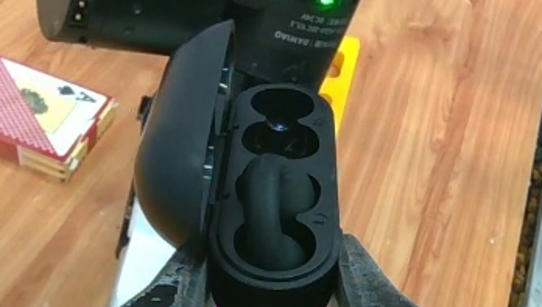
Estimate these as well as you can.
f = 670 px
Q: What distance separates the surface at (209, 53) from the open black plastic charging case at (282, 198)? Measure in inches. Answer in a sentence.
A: The segment joining the surface at (209, 53) and the open black plastic charging case at (282, 198) has a length of 1.3 inches.
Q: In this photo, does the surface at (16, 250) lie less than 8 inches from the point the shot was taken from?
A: no
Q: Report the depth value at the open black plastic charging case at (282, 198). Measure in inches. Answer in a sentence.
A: The open black plastic charging case at (282, 198) has a depth from the camera of 4.9 inches.
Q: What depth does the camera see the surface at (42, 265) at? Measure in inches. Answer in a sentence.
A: The z-distance from the camera to the surface at (42, 265) is 15.3 inches.
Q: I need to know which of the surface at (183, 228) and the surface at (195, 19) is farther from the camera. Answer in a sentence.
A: Depth comparison of the surface at (183, 228) and the surface at (195, 19): the farther is the surface at (195, 19).
